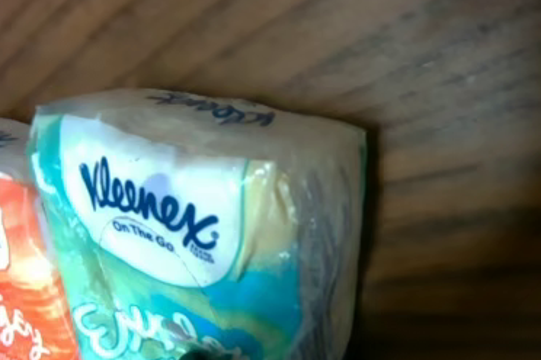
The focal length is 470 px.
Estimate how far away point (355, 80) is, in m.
0.076
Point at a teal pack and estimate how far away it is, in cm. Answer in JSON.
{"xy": [201, 187], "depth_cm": 6.7}
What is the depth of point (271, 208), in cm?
6.5
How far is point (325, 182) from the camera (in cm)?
6.9
